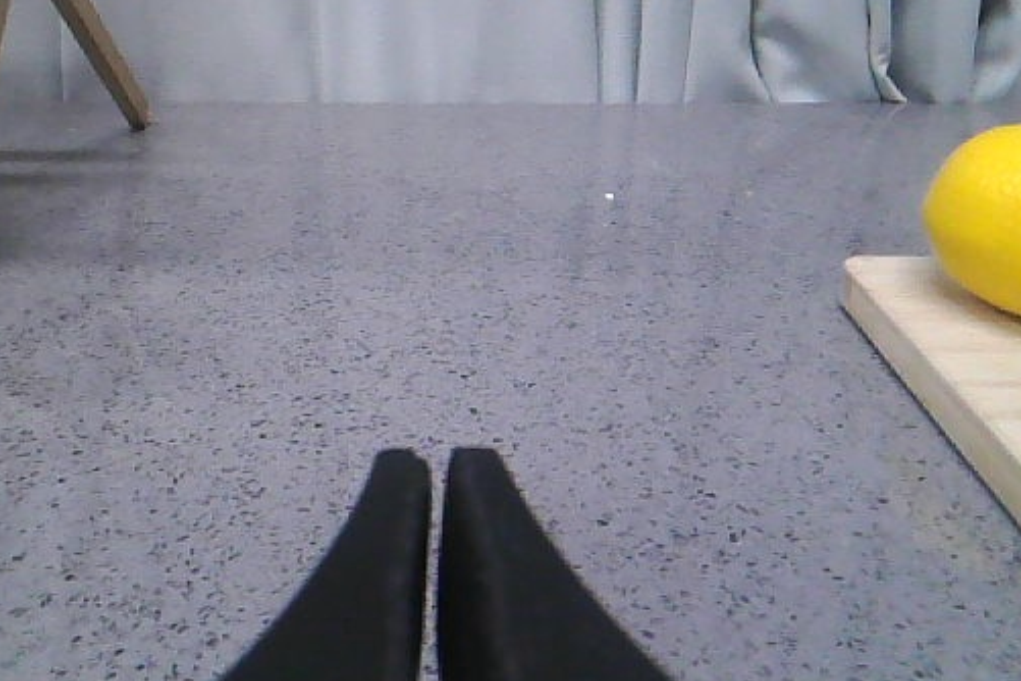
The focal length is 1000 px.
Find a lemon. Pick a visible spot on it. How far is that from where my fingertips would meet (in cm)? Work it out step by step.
Where the fingertips would meet: at (435, 520), depth ~ 11.6 cm
Lemon: at (1005, 204), depth ~ 31.5 cm
Forward = object depth - fingertip depth = 31.5 - 11.6 = 19.9 cm
Right of the fingertips ~ 17.6 cm
Down from the fingertips ~ -4.2 cm
Total distance = sqrt(forward**2 + right**2 + down**2) = sqrt(19.9**2 + 17.6**2 + (-4.2)**2) = 26.9 cm
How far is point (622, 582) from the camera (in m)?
0.246
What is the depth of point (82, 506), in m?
0.277
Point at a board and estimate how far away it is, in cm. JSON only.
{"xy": [1001, 382], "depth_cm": 29.9}
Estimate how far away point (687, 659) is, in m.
0.224
